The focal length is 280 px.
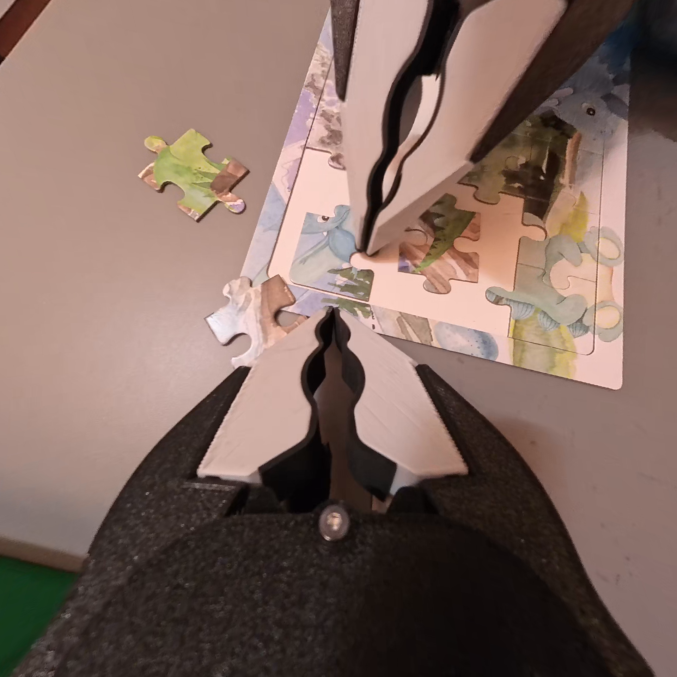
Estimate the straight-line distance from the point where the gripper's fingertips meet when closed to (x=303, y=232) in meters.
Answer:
0.05

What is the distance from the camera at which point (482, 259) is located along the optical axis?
166 mm

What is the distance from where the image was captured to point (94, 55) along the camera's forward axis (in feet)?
0.61

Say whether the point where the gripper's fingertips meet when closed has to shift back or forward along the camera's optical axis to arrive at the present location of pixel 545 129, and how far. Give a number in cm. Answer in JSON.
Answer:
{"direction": "forward", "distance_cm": 3.3}

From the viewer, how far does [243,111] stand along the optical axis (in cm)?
18.1

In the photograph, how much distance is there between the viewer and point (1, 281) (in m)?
0.15

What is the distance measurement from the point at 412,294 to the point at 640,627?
18.6 centimetres

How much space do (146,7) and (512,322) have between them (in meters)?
0.32

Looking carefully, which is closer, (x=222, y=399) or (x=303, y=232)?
(x=222, y=399)

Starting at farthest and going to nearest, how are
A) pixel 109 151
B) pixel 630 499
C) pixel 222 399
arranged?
pixel 109 151 → pixel 630 499 → pixel 222 399

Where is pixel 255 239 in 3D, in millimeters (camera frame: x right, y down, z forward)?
(-48, -56, 163)

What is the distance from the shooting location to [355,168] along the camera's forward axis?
126 mm

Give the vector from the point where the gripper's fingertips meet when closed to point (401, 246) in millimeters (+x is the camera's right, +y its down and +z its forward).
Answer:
(37, -39, 13)

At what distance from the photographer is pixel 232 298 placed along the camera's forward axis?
15.4 centimetres

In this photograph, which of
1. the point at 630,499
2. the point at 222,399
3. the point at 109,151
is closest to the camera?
the point at 222,399

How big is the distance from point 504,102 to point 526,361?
11.9 centimetres

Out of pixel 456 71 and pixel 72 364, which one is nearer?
pixel 456 71

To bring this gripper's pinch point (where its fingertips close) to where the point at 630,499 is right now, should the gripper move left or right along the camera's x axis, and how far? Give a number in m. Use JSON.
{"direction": "right", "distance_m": 0.145}

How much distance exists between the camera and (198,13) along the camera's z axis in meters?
0.20

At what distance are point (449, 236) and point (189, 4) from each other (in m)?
0.24

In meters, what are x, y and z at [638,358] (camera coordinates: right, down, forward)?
(0.165, 0.011, 0.156)

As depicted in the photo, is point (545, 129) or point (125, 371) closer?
point (125, 371)

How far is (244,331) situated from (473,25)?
144mm

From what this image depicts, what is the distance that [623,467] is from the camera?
14.4 centimetres

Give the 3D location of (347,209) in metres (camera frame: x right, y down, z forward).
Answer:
(0.006, -0.077, 0.169)

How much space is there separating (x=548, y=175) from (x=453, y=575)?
0.23 m

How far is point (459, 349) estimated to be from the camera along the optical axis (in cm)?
15.4
